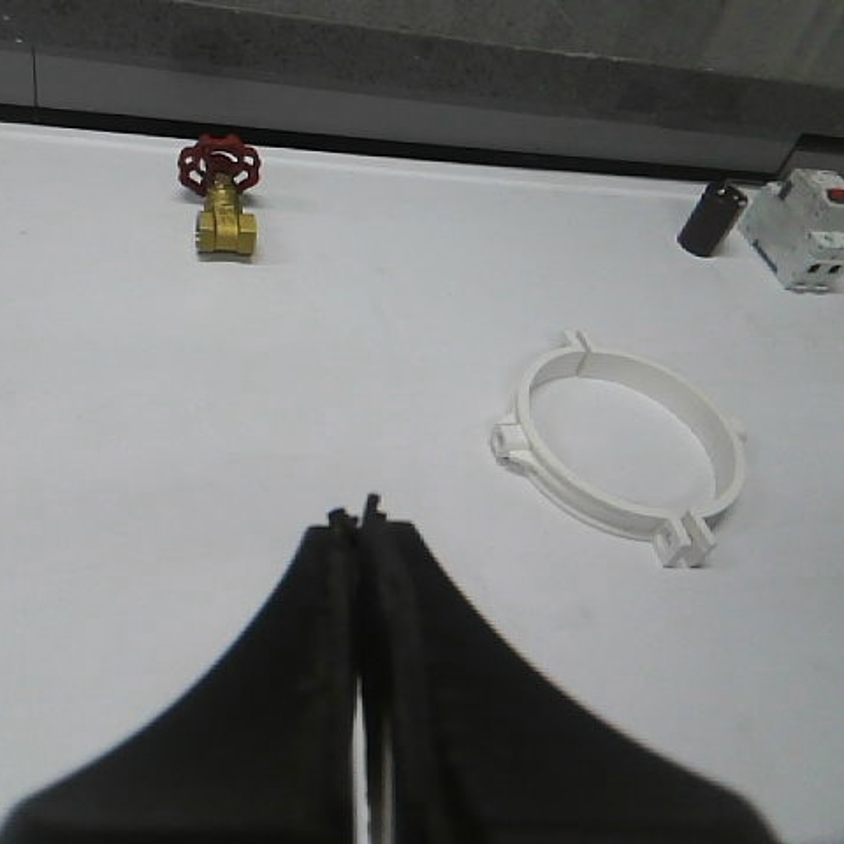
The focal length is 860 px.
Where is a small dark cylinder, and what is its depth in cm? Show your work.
Position in the image: (723, 203)
Endpoints: (690, 252), (732, 186)
Size in the image = √((732 - 690)² + (252 - 186)²) = 78 px
True size ≈ 5.3 cm
Distance from the camera = focal length × true size / size in the image = 860 × 5.3 / 78 = 58.4 cm
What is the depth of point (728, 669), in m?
0.392
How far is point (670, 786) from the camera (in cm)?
6.2
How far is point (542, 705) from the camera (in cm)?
7.5
